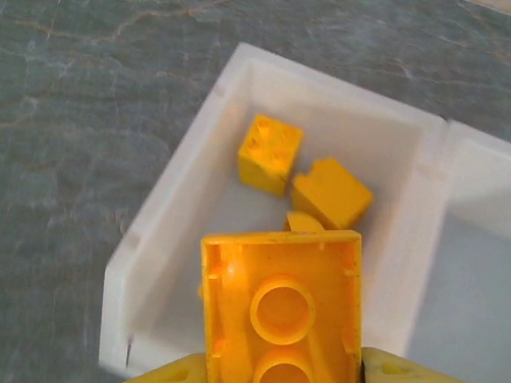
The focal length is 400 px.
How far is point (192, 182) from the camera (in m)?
0.203
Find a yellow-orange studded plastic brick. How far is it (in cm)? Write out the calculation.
Position in the image: (281, 289)
Edge pixels: (207, 349), (359, 349)
Span in the image = 359 − 207 = 152 px
True span ≈ 3.0 cm
Distance = focal length × true span / span in the image = 400 × 3.0 / 152 = 7.9 cm
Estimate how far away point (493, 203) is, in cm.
24.6
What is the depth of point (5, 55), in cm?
29.7
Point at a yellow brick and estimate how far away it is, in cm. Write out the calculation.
Position in the image: (328, 193)
Edge pixels: (304, 174), (357, 222)
Span in the image = √((357 − 304)² + (222 − 174)²) = 72 px
True span ≈ 4.3 cm
Distance = focal length × true span / span in the image = 400 × 4.3 / 72 = 23.9 cm
